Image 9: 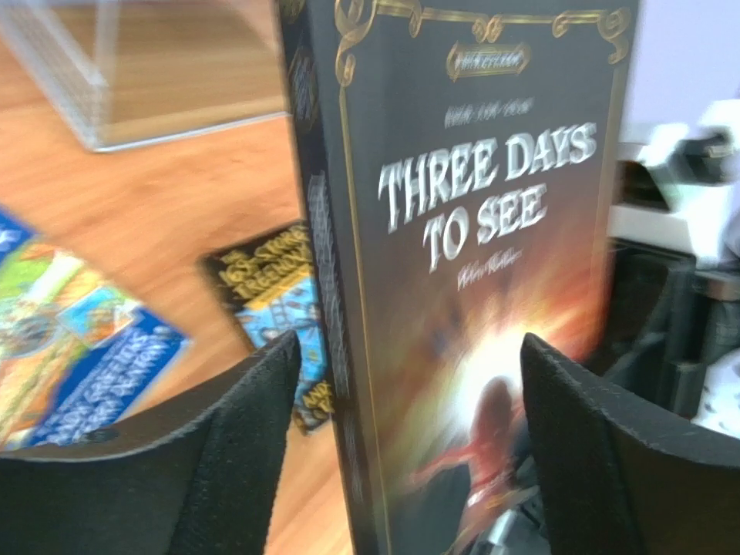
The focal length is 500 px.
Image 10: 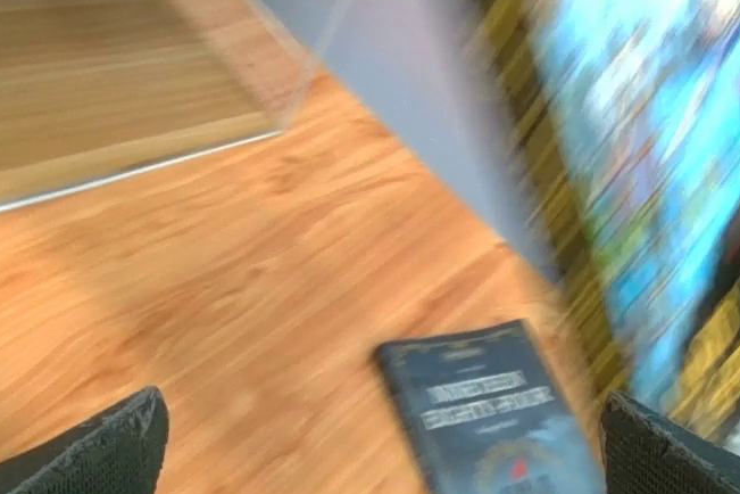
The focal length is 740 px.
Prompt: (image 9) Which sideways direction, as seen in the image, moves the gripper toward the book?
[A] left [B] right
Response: [A] left

